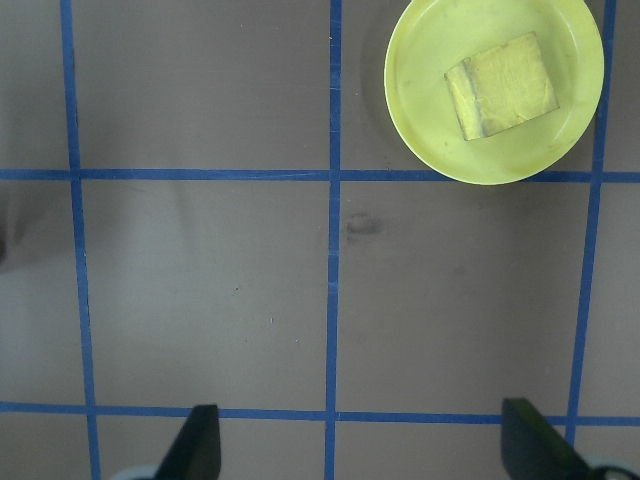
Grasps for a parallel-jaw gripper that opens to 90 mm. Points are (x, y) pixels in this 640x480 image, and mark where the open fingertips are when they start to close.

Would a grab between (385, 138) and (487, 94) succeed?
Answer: No

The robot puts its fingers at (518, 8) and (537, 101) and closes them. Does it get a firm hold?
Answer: No

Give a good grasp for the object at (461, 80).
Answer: [[486, 45], [505, 135]]

